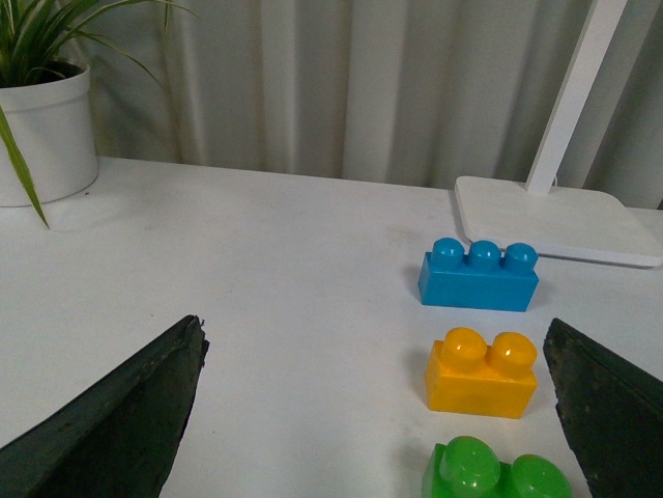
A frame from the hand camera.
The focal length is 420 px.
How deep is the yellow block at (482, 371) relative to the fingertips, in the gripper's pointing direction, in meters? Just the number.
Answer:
0.115
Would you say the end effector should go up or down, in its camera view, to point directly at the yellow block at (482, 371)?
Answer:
down
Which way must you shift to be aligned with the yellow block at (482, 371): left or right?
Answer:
right
